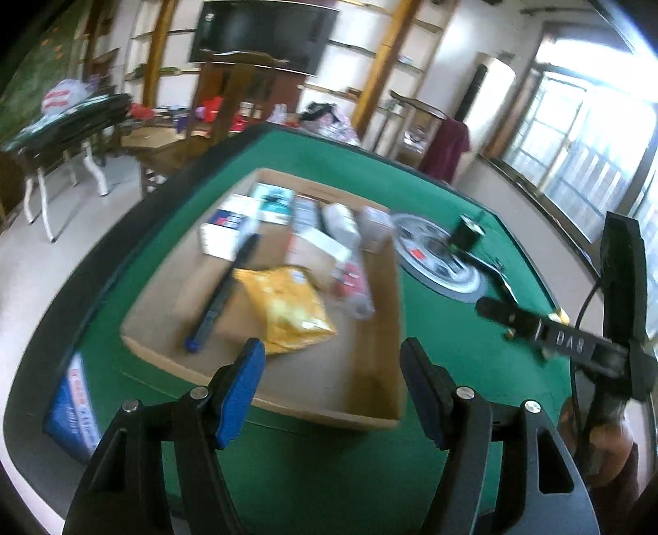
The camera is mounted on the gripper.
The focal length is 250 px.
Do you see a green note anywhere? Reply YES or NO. NO
Find a cardboard box and give the pixel. [370, 399]
